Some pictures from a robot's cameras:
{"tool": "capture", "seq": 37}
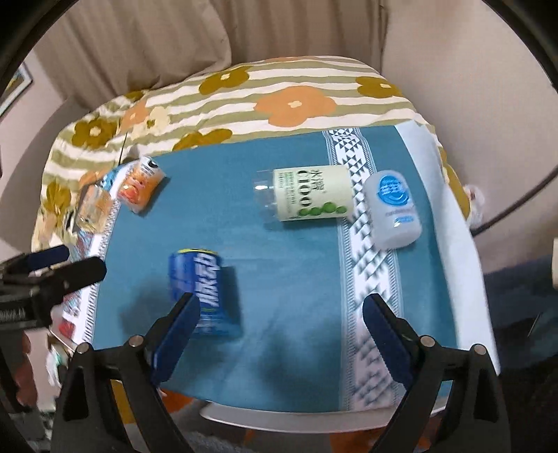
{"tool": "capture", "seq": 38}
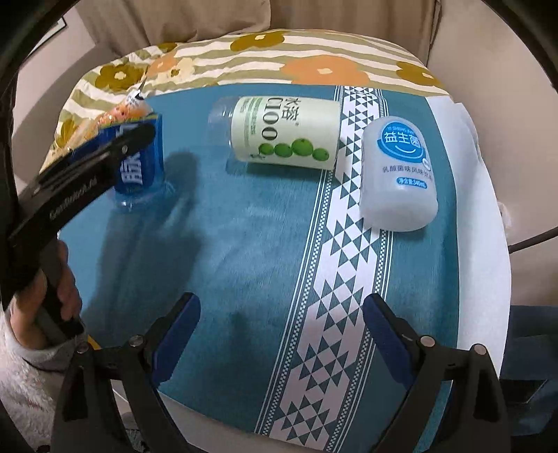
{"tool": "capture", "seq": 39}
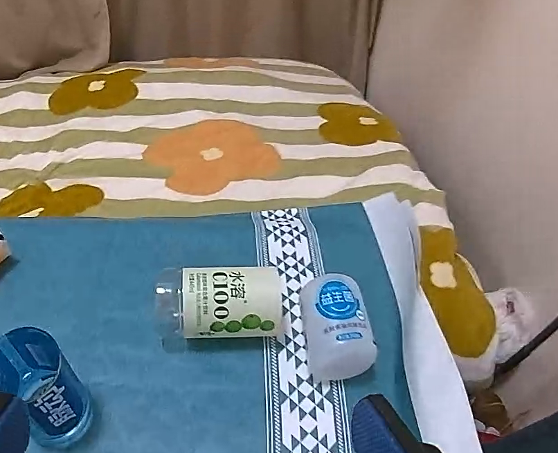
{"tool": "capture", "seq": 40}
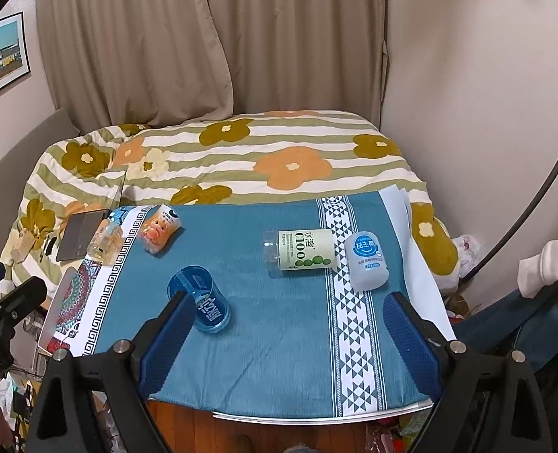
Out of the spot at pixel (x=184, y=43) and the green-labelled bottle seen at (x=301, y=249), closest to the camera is the green-labelled bottle seen at (x=301, y=249).
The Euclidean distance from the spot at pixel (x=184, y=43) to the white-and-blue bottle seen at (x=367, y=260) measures 1398 millimetres.
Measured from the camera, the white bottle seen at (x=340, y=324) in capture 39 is 334 millimetres away.
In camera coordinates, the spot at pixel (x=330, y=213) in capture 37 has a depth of 234 millimetres.
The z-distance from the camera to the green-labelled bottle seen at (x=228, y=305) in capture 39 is 340 millimetres.
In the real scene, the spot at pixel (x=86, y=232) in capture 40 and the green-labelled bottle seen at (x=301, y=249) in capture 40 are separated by 883 millimetres, point to point.
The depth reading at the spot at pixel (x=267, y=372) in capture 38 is 136 millimetres.
